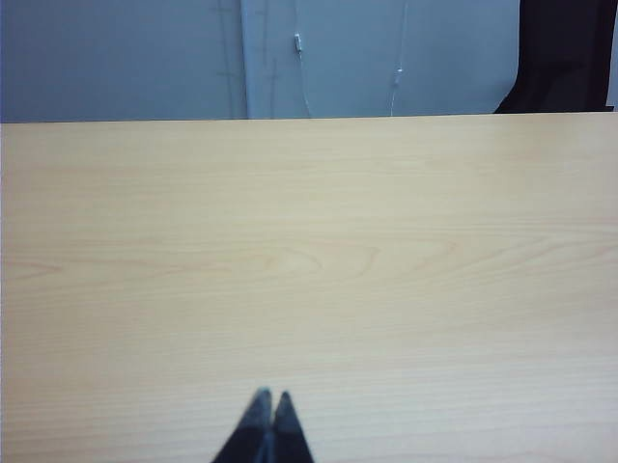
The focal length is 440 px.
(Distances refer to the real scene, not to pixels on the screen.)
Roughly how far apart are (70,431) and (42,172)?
1.285 ft

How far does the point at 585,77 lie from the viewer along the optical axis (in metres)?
1.333

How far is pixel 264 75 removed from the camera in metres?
1.920

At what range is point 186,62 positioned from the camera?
1.859m

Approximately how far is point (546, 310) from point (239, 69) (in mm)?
1809

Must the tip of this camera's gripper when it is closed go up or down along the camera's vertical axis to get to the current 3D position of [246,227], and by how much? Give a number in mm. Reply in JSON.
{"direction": "up", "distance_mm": 43}

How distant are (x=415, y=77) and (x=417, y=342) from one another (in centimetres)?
188.7

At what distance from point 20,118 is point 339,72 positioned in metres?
1.407

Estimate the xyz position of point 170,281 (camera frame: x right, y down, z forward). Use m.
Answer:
(-0.120, 0.040, 0.360)

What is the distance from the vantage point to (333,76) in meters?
1.950

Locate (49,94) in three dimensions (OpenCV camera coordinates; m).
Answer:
(-1.138, -0.591, 1.873)

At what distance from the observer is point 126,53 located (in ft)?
5.956

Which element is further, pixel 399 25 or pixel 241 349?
pixel 399 25

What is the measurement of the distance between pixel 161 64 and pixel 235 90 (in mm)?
315

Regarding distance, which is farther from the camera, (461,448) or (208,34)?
(208,34)

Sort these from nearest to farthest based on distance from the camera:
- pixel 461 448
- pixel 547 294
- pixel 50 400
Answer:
pixel 461 448 < pixel 50 400 < pixel 547 294

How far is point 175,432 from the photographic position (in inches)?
9.75

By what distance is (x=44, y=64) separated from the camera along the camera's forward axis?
1.803m

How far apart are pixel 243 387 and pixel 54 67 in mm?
2014

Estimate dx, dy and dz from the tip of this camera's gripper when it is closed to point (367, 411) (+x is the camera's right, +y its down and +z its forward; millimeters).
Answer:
(39, 68, 165)

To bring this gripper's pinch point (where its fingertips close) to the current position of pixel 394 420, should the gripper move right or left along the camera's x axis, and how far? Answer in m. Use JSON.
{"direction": "right", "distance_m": 0.054}

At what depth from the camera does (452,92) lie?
2.035 metres

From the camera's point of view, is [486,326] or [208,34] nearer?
[486,326]

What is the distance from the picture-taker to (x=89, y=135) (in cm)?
63.8

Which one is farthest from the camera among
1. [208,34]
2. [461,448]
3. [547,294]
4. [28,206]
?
[208,34]

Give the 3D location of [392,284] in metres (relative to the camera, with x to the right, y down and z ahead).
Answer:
(0.062, 0.042, 0.361)

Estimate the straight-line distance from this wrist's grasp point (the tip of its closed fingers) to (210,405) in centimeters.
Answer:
18.8
